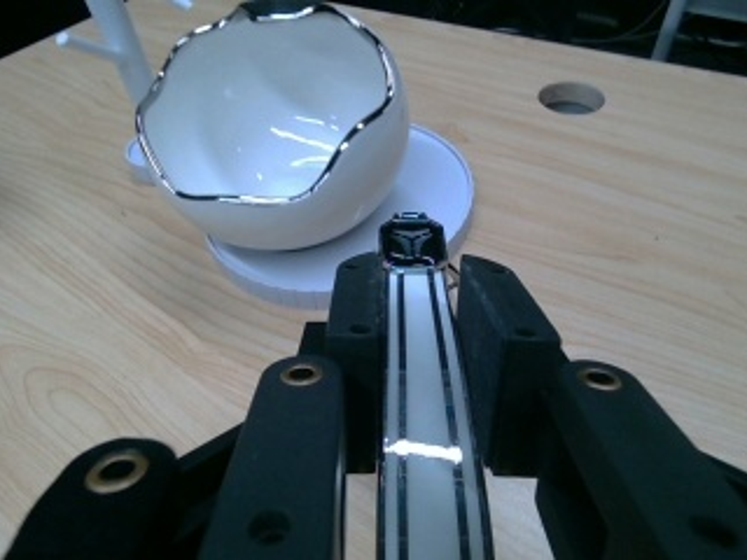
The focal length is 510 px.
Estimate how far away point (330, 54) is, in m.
0.273
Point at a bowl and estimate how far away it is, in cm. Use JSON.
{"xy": [271, 110], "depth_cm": 30.6}
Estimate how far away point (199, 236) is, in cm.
32.0
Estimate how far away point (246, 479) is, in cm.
5.4
